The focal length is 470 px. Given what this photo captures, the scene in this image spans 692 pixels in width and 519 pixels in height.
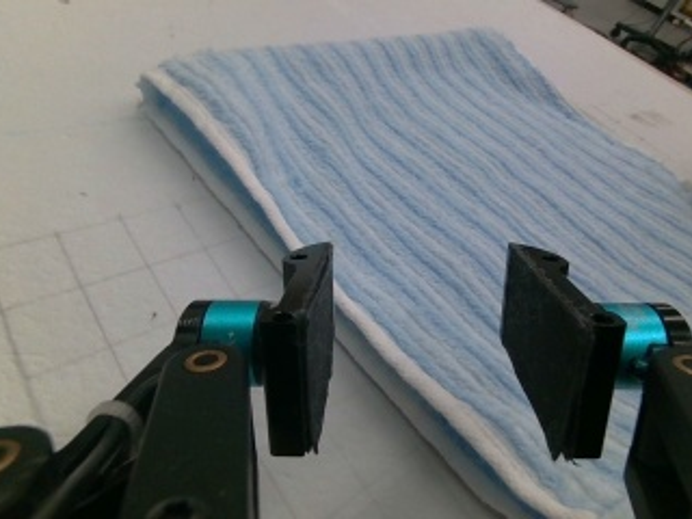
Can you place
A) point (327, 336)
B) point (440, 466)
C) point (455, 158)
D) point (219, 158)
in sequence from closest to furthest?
1. point (327, 336)
2. point (440, 466)
3. point (219, 158)
4. point (455, 158)

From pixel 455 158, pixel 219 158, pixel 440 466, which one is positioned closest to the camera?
pixel 440 466

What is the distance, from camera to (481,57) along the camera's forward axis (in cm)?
32.6

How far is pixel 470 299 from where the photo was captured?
0.181 metres

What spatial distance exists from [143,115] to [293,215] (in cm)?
8.4

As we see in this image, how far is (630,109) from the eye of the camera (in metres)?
0.382

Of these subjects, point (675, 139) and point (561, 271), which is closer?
point (561, 271)

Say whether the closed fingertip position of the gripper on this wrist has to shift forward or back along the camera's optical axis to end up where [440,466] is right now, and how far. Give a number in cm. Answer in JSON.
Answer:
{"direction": "forward", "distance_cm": 2.1}

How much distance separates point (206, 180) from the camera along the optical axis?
19.3 cm

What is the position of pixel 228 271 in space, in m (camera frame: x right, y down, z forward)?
(-0.040, 0.004, 0.164)

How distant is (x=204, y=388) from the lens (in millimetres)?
64

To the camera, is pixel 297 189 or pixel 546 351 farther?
pixel 297 189

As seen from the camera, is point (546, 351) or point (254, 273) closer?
point (546, 351)

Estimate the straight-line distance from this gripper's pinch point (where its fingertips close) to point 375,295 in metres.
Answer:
0.059

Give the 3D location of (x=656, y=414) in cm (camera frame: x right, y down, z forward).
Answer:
(4.2, 2.1, 6.1)

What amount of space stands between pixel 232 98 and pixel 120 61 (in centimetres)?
7.2

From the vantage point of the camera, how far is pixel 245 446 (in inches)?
2.16

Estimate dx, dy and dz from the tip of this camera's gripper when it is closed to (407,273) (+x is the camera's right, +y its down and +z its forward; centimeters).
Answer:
(0.8, -0.2, 7.0)

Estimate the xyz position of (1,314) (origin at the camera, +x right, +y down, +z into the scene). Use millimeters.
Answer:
(-95, 15, 135)

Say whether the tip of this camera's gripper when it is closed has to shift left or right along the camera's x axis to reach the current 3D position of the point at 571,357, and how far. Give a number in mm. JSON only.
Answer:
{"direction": "right", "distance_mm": 19}

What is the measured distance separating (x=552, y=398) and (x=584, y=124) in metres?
0.308

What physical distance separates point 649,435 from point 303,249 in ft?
0.223

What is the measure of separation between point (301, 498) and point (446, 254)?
0.113 metres

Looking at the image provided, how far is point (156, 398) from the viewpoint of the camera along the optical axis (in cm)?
6.2

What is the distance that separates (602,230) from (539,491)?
0.159m

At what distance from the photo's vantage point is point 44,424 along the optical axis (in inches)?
4.65

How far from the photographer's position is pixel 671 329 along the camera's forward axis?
0.073 meters
